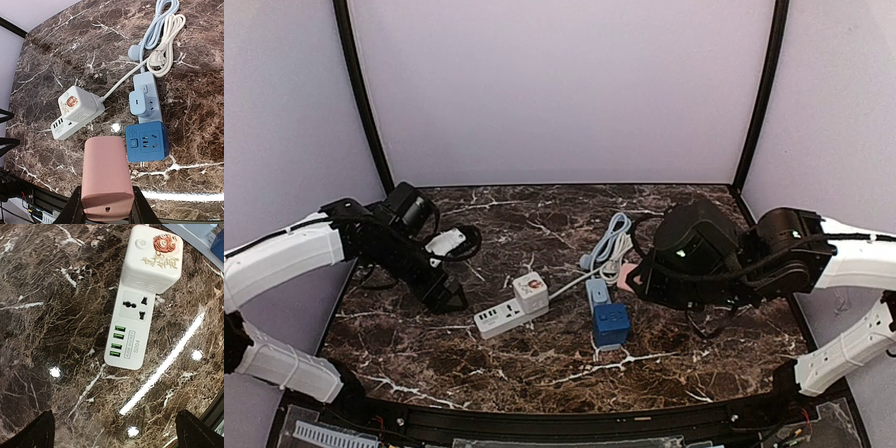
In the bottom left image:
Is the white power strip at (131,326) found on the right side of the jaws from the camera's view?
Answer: Yes.
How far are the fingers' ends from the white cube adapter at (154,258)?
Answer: Around 13.9 centimetres.
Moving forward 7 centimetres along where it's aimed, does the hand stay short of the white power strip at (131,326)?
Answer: Yes.
